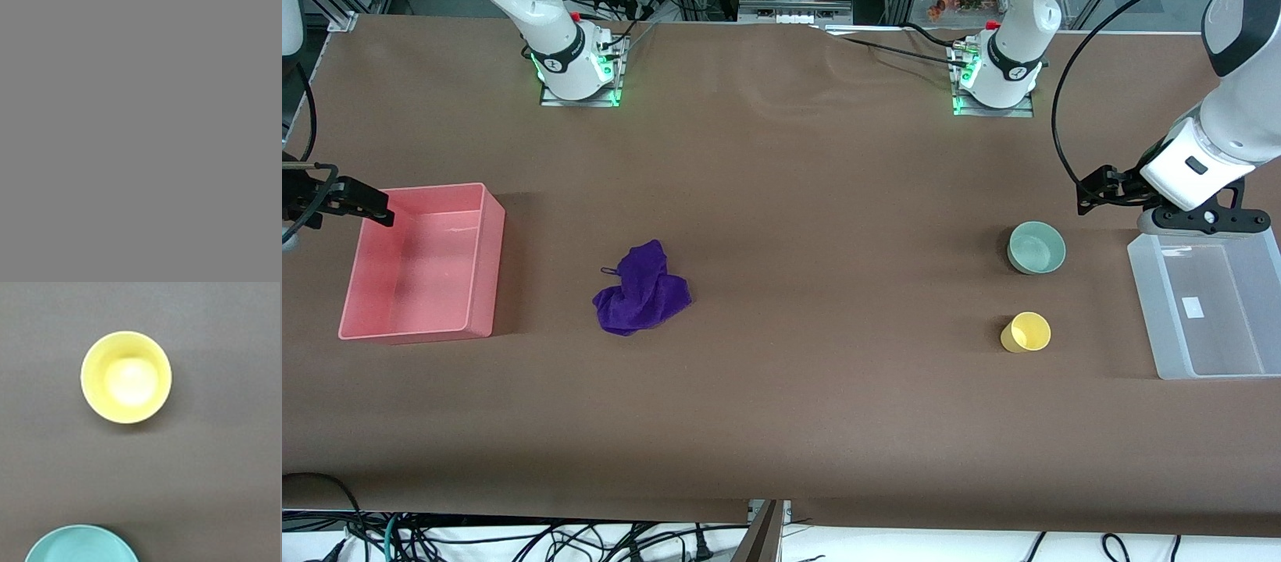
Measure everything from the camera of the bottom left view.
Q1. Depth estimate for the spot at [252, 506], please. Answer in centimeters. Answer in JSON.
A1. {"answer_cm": 53.0}

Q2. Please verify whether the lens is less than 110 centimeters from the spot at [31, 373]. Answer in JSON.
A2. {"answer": true}

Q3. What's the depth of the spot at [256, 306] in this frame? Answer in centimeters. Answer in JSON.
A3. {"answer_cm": 51.4}

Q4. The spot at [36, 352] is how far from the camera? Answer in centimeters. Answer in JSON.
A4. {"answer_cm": 52.2}

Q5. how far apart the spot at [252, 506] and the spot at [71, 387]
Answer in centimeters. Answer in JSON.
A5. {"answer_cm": 22.2}

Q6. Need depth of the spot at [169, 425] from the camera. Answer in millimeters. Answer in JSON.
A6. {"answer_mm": 525}

